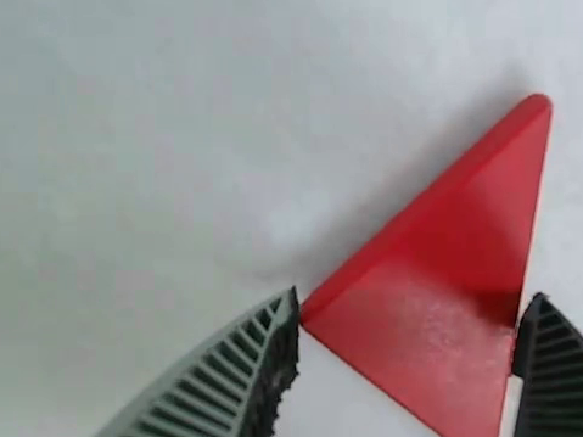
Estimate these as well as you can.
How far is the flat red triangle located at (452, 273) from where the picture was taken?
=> 11.4 cm
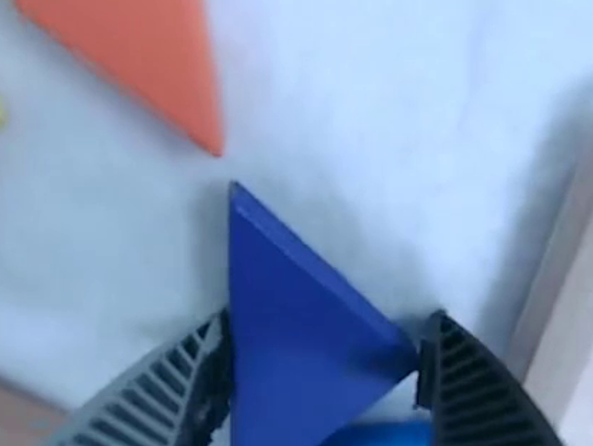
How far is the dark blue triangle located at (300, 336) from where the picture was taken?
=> 10.6 cm
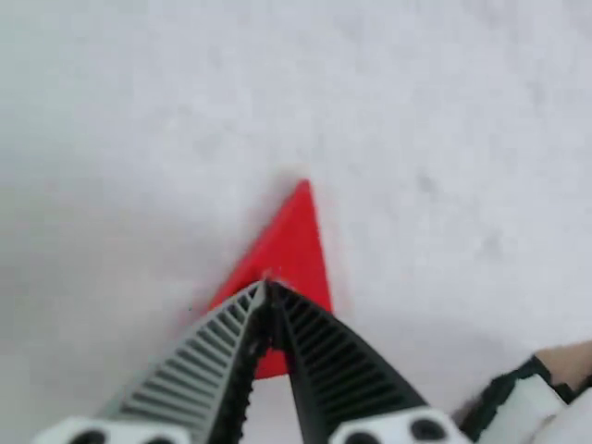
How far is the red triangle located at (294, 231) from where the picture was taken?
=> 12.5 cm
